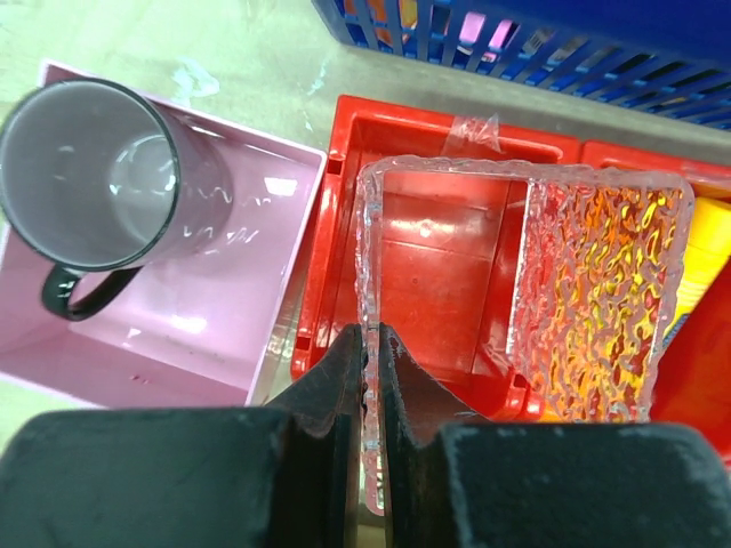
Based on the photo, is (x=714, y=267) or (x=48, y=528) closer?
(x=48, y=528)

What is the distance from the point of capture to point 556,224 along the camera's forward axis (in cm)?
18.0

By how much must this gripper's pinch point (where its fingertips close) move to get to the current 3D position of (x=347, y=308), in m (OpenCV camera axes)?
(-0.016, 0.001, 0.150)

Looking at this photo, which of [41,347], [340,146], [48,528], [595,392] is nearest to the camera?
[48,528]

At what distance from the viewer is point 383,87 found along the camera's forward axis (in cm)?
29.0

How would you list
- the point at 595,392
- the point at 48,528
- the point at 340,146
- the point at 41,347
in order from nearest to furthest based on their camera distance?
the point at 48,528
the point at 595,392
the point at 340,146
the point at 41,347

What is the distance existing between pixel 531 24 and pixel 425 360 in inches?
7.96

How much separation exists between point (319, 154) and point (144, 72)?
0.521 ft

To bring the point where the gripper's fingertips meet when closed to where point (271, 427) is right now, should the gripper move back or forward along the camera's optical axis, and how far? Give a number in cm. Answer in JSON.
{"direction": "back", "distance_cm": 11.6}

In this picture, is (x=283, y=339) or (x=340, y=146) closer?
(x=340, y=146)

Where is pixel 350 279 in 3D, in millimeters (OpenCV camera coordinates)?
(-16, -1, 293)

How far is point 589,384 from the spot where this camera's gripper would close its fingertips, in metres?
0.08

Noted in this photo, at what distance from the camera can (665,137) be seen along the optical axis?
11.40 inches

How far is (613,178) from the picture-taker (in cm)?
12.6

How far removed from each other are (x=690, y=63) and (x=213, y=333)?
0.992 feet

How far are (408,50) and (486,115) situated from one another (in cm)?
6.5

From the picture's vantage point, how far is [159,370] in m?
0.30

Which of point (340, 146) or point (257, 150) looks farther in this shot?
point (257, 150)

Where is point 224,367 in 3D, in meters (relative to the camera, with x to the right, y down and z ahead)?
(-0.103, 0.059, 0.307)

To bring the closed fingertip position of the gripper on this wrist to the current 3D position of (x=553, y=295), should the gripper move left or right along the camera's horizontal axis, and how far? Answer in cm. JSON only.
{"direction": "right", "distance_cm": 7.5}

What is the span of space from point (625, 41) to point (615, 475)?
21.5 centimetres

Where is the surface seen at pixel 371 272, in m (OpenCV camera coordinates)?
(-0.001, -0.002, 0.120)

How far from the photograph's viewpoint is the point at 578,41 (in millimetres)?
200

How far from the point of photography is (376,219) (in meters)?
0.12

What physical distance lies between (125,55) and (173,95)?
0.132 feet

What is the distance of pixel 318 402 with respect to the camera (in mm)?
83

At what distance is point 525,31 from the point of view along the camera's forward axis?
20.1cm
